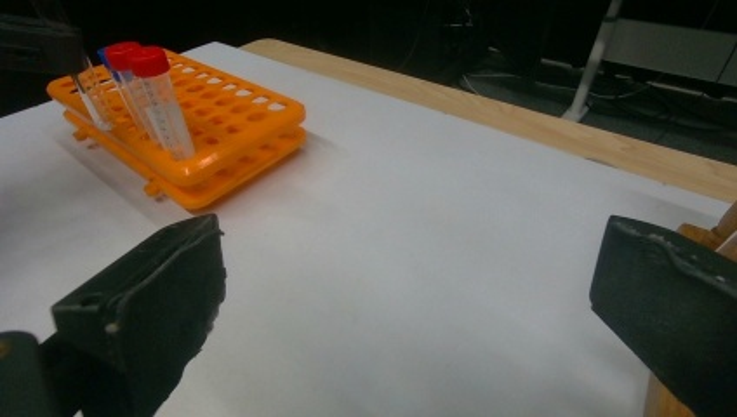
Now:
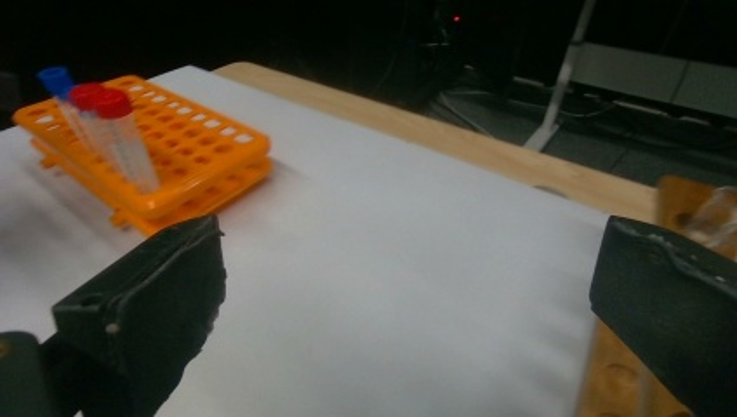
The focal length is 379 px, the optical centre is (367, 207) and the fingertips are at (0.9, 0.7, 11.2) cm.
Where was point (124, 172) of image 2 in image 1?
[159, 138]
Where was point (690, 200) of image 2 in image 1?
out of view
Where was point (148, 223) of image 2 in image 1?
[182, 191]
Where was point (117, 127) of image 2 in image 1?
[153, 87]
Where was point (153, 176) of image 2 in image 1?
[188, 141]
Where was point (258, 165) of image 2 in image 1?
[291, 136]
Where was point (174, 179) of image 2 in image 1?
[208, 148]
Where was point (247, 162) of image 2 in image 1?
[281, 131]
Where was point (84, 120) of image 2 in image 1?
[118, 83]
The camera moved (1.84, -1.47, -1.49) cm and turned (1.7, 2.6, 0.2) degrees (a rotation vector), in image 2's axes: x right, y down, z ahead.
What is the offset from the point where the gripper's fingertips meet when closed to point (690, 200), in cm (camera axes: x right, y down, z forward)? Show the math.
Match in image 1: out of view, so can't triangulate
Depth ≈ 20.8 cm
Right of the camera ≈ 17.9 cm
Down from the camera ≈ -0.4 cm
Offset = (right, down, depth) − fingertips = (17.9, -0.4, 20.8) − (0.9, 0.7, 11.2) = (17.0, -1.1, 9.6) cm
Between the fingers? no
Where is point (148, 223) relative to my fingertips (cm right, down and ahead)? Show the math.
Match in image 1: (182, 191)
Lens distortion: small
Corrected for the turn = (182, 191) rotated by (-1.7, -2.6, -0.2) degrees = (160, 203)
Parallax in y = 203 − 223 = -20 px
Pixels from centre = 203 − 207 = -4 px
Depth = (focal length × move down − pixels from centre × move ahead) ÷ parallax = (379 × (-1.47) − (-4) × (-1.49)) ÷ (-20) = (-557.13 − 5.96) ÷ (-20) = -563.09 ÷ (-20) = 28.2 cm
Right of the camera ≈ -16.5 cm
Down from the camera ≈ 1.2 cm
Offset = (right, down, depth) − fingertips = (-16.5, 1.2, 28.2) − (0.9, 0.7, 11.2) = (-17.4, 0.5, 17.0) cm
Between the fingers? no
